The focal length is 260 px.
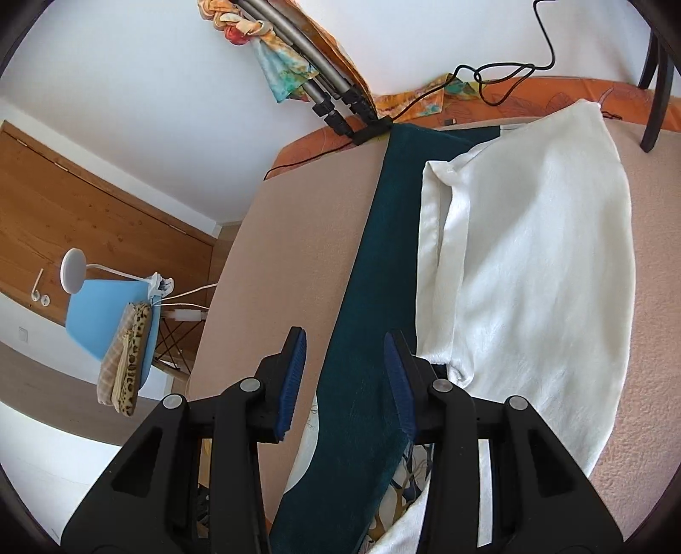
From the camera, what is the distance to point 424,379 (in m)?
0.081

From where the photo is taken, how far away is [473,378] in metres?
0.149

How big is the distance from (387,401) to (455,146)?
0.245 metres

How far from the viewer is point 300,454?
0.699 feet

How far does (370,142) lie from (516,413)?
1.169 ft

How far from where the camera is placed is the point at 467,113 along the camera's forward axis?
243 mm

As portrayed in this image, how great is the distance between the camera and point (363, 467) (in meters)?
0.169

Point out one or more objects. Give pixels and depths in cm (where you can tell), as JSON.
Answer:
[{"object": "blue chair", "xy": [106, 315]}, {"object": "white garment", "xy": [536, 255], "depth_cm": 15.0}, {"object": "green strip", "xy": [375, 290], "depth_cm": 23.3}]

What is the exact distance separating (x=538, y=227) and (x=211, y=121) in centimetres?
68.5

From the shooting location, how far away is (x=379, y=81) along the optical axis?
12.26 inches

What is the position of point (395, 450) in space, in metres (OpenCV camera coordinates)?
(0.040, 0.138, 0.161)

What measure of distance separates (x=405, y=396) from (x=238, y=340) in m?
0.346

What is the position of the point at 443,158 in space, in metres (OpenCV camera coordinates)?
(0.102, -0.111, 0.233)

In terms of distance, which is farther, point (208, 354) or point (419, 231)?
point (208, 354)

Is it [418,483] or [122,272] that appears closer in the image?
[418,483]

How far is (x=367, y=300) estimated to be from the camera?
0.770 ft

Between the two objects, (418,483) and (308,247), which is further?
(308,247)

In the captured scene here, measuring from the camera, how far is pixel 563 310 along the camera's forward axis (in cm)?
12.6
